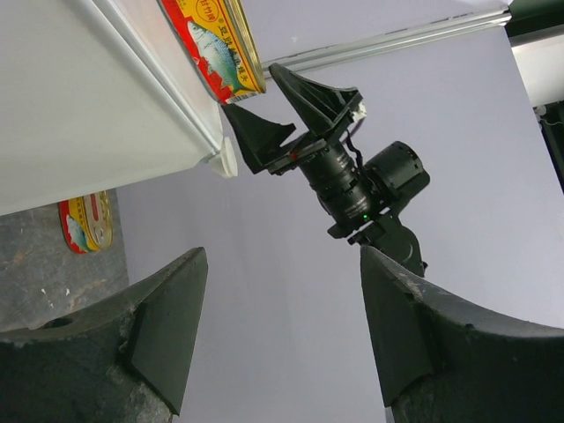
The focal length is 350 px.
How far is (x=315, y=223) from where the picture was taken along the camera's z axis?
2.387ft

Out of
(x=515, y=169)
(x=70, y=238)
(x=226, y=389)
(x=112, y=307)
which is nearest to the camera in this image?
(x=112, y=307)

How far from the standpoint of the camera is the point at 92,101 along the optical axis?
0.591 feet

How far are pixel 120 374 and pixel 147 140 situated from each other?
19.3 centimetres

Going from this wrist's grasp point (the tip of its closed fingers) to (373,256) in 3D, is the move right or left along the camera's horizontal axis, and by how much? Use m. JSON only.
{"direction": "right", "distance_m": 0.034}

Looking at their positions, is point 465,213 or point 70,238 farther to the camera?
point 465,213

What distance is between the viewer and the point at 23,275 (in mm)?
439

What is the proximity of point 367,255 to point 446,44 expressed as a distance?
849mm

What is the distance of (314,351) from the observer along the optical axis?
69.9 cm

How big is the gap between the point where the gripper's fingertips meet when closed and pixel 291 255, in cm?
58.7

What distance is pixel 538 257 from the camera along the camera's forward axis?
0.715 m

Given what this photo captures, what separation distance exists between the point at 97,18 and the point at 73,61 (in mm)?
28

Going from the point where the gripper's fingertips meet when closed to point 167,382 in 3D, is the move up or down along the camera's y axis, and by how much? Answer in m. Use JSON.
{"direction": "down", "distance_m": 0.031}

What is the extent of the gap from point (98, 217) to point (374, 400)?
0.621 m

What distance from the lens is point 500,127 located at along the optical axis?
0.762 m

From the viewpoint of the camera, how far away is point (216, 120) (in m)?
0.296

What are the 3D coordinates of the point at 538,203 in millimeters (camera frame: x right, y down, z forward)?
(543, -17, 734)

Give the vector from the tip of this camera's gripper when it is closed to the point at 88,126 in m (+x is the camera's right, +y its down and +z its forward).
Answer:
(-0.115, -0.069, 0.053)

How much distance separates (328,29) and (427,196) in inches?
17.03

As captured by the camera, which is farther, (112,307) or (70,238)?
(70,238)

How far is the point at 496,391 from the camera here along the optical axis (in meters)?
0.056

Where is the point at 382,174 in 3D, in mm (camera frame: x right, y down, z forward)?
(106, -41, 387)

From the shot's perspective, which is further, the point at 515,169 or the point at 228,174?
the point at 515,169

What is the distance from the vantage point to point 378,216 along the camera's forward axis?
0.398 m

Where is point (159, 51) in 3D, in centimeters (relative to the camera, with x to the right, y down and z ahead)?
(-7.2, -9.0, 19.3)

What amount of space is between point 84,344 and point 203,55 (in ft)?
0.806

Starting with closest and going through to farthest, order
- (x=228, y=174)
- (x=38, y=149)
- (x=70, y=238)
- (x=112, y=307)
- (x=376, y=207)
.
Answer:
(x=112, y=307) < (x=38, y=149) < (x=228, y=174) < (x=376, y=207) < (x=70, y=238)
